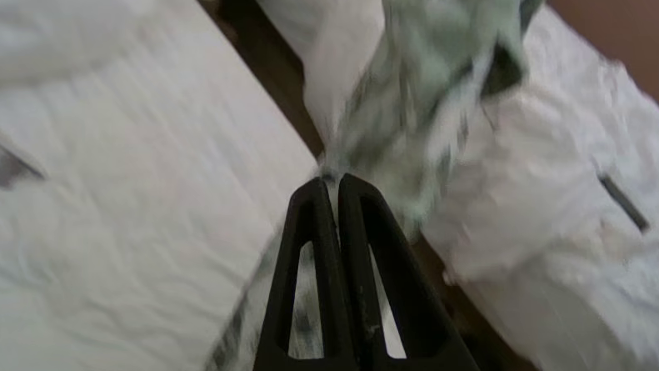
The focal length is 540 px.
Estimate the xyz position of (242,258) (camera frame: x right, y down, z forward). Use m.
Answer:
(-0.140, 0.116, 0.841)

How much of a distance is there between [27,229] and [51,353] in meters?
0.194

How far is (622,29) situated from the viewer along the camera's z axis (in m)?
2.457

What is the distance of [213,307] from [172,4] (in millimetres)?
775

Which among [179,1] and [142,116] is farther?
[179,1]

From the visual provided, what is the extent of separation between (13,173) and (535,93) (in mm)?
1106

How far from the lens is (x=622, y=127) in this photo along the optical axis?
147.9cm

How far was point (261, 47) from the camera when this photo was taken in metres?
1.937

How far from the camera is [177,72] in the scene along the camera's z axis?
3.514ft

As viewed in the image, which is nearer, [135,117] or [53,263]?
[53,263]

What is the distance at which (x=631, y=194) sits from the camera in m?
1.356

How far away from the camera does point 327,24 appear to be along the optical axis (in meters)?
1.539

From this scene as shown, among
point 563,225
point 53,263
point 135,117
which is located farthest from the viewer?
point 563,225

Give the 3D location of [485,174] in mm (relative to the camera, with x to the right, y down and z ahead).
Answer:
(341, -21, 1237)

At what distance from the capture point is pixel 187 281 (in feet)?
2.537

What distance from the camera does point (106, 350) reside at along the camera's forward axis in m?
0.658

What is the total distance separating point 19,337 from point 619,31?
2598 millimetres

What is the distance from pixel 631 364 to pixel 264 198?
85.9cm

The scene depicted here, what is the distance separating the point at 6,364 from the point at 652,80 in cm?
264.0

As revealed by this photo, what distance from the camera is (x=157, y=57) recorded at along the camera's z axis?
1.077 m

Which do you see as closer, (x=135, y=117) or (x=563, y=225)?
(x=135, y=117)

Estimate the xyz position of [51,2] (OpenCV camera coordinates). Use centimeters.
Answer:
(-44.5, -29.1, 84.0)

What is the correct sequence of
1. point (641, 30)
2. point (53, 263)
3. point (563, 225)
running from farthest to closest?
point (641, 30) > point (563, 225) > point (53, 263)
